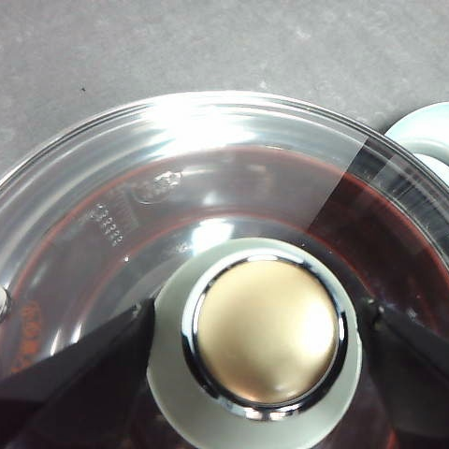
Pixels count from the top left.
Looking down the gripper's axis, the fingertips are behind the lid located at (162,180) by 95 millimeters.
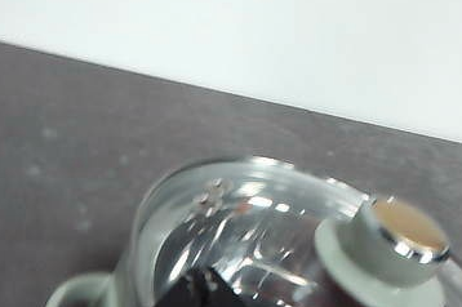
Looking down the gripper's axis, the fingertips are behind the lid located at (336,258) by 135 millimeters.
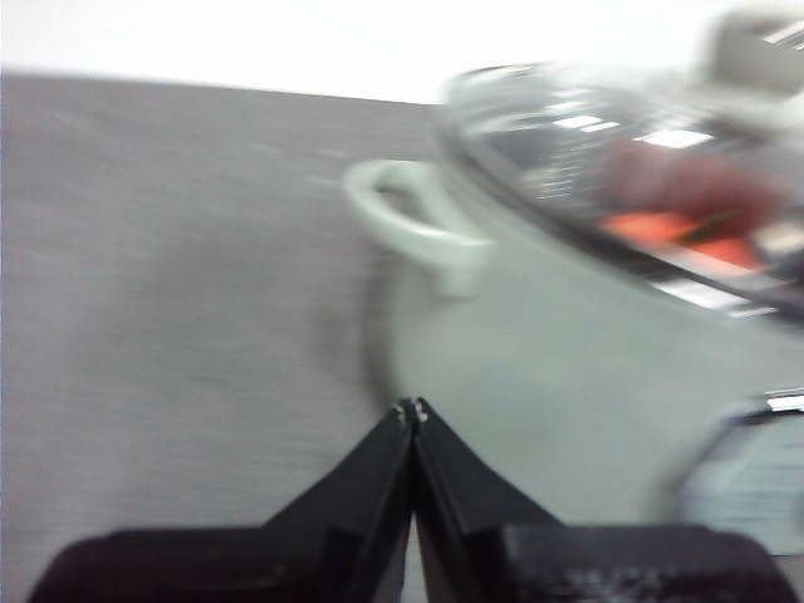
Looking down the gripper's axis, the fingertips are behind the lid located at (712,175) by 156 millimeters.
